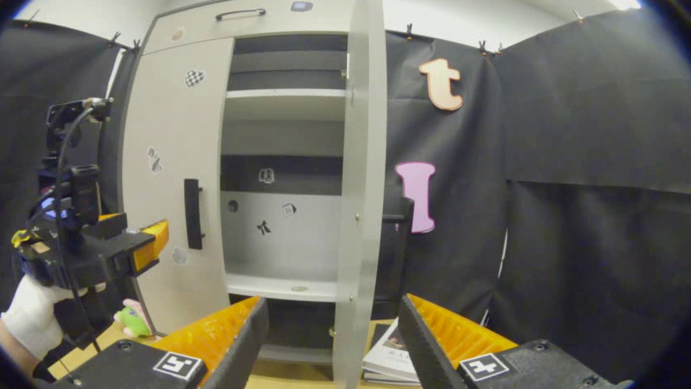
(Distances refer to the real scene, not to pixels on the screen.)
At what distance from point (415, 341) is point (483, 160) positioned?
3.697 feet

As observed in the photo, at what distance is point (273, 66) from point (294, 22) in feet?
0.776

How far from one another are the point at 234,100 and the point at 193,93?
0.295 ft

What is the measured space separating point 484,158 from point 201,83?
109.5cm

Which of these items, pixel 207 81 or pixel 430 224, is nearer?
pixel 207 81

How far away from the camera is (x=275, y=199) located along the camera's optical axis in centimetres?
80.1

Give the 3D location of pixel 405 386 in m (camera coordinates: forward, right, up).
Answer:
(0.569, 0.191, -0.647)

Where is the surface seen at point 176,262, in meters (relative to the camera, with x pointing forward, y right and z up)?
(0.458, -0.360, -0.163)

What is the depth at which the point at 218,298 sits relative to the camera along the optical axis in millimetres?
475

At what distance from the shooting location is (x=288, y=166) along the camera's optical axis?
789mm

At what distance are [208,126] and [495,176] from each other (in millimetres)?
1120

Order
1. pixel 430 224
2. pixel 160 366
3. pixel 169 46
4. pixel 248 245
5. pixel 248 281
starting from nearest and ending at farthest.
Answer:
pixel 160 366
pixel 169 46
pixel 248 281
pixel 248 245
pixel 430 224

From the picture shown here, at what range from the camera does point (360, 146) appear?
242mm

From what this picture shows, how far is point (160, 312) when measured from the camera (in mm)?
474

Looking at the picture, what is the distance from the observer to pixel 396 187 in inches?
40.13

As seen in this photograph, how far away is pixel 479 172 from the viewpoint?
3.421 ft

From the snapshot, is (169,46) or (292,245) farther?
(292,245)

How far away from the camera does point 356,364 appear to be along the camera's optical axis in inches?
9.14

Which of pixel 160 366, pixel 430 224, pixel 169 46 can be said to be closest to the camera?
pixel 160 366

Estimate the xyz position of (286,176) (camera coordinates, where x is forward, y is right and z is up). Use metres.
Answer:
(0.792, -0.182, 0.063)

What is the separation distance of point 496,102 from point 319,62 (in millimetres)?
888

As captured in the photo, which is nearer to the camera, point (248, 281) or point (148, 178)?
point (148, 178)

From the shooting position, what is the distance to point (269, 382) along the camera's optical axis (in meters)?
0.592
